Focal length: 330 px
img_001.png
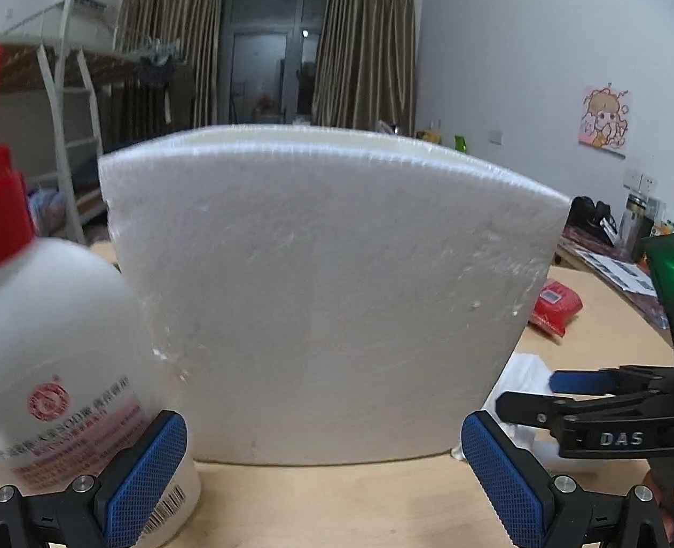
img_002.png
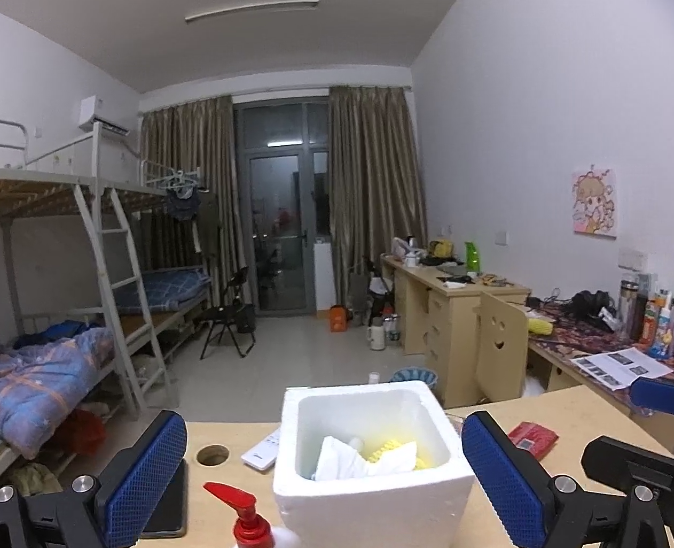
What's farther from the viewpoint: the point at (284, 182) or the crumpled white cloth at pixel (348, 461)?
the point at (284, 182)
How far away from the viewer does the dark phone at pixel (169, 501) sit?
33.4 cm
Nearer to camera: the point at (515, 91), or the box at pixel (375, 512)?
the box at pixel (375, 512)
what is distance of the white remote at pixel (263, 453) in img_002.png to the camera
45.3 cm
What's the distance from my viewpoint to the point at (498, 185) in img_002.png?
206.6 cm
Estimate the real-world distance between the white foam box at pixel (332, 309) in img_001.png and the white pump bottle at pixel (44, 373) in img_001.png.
9.2 cm
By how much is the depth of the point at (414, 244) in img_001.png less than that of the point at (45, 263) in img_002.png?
177.8 cm
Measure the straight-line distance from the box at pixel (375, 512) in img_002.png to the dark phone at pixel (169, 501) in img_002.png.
31.5 cm
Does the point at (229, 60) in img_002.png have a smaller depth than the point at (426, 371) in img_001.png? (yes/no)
no
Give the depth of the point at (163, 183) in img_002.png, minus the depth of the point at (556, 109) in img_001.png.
153.9 cm
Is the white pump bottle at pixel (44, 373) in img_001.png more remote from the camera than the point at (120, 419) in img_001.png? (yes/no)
no
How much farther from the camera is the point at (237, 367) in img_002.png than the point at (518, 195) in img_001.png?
244.1 cm
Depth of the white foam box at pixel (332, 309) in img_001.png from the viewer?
11.2 cm
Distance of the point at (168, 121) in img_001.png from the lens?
263.8 cm
